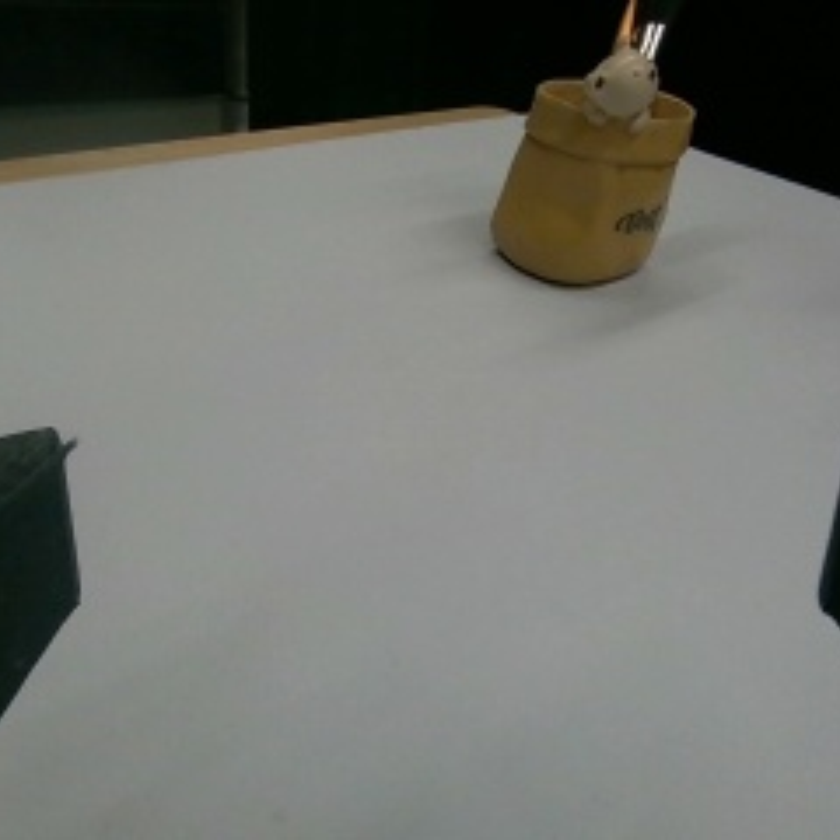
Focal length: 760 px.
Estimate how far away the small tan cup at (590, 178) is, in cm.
32.7
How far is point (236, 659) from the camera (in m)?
0.178
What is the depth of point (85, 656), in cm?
17.4
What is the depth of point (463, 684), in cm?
17.9
